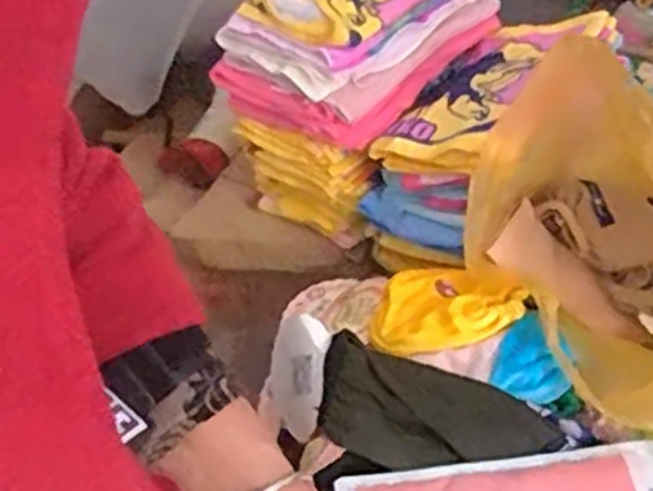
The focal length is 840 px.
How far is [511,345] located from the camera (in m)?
0.745

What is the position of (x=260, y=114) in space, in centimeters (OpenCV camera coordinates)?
(-7.2, -14.3, 92.5)

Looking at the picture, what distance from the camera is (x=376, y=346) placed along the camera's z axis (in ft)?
2.522

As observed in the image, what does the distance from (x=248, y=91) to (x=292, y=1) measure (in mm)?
105

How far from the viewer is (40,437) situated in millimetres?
256

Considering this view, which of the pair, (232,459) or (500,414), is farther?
(500,414)

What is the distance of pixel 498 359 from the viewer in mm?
737

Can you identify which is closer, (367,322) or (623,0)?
(367,322)

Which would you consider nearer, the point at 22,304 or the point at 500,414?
the point at 22,304

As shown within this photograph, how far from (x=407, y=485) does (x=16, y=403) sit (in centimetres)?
49.0

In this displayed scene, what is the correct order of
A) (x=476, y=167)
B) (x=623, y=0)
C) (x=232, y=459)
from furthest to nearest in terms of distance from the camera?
(x=623, y=0) → (x=476, y=167) → (x=232, y=459)

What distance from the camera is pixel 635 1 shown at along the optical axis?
1.202 m

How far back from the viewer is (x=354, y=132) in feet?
2.893

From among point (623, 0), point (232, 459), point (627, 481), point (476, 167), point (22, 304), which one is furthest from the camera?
point (623, 0)

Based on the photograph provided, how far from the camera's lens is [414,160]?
2.808ft

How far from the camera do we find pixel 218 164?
1.173 metres

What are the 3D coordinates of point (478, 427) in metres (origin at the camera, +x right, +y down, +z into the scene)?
(0.129, 0.154, 0.712)

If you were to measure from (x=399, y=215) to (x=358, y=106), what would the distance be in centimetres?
12.5

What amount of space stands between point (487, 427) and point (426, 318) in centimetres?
11.4

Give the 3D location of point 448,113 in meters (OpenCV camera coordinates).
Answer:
(0.132, -0.143, 0.912)

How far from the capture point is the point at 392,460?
70.4cm

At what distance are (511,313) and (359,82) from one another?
0.960 ft
